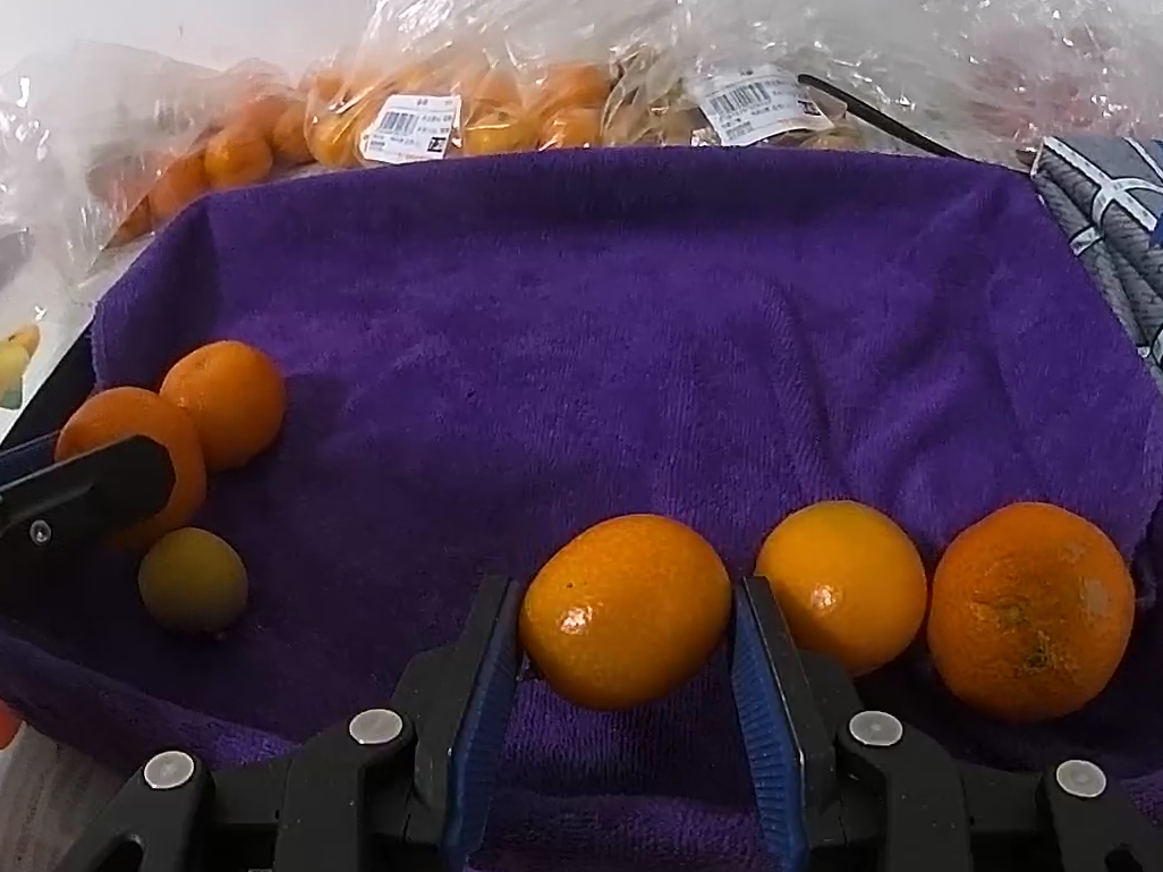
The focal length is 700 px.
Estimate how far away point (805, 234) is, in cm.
22.4
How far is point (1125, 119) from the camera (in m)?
0.227
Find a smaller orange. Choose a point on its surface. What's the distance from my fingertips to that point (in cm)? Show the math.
Where the fingertips would meet: at (631, 610), depth: about 12.9 cm
Smaller orange: at (625, 611), depth: about 10.3 cm
Forward = object depth - fingertip depth = 10.3 - 12.9 = -2.6 cm
Right of the fingertips: about -0.1 cm
Down from the fingertips: about -0.7 cm
Straight-line distance = sqrt(forward^2 + right^2 + down^2) = sqrt((-2.6)^2 + (-0.1)^2 + (-0.7)^2) = 2.7 cm
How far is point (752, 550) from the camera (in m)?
0.150
